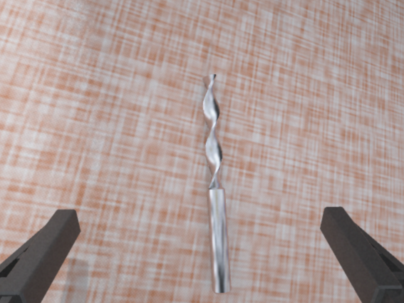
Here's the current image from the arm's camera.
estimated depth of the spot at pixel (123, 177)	11.6 cm
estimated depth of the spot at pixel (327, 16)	16.3 cm
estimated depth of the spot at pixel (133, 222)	11.4 cm
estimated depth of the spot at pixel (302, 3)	15.9 cm
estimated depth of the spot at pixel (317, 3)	16.2 cm
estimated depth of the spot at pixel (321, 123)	14.8 cm
